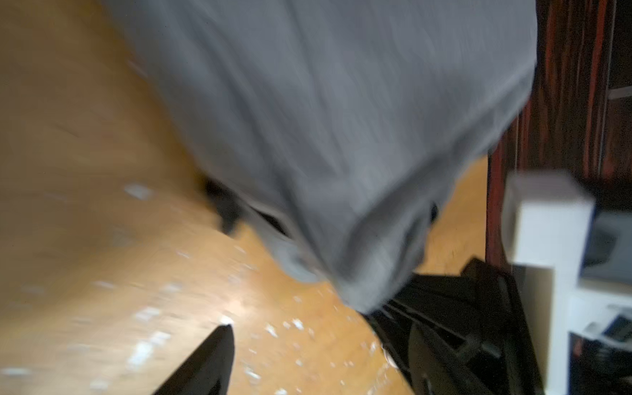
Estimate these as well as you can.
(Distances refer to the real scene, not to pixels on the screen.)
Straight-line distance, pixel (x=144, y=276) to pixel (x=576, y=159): 65.2 cm.
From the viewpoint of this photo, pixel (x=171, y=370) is 14.2 cm away.
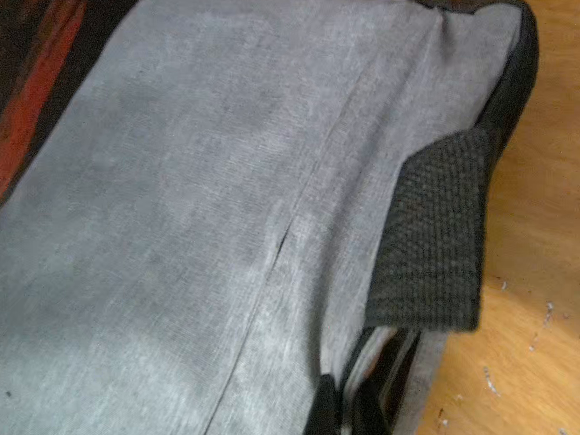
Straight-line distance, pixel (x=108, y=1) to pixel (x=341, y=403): 47.1 cm.
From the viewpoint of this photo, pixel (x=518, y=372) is 12.8 cm away.
